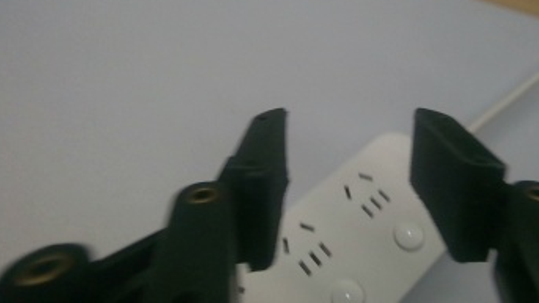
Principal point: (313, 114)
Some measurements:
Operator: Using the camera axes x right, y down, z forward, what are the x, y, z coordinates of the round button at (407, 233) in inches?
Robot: [1.8, 2.3, 6.6]
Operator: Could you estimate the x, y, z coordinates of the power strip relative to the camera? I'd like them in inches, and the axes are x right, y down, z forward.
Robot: [0.9, 2.5, 6.5]
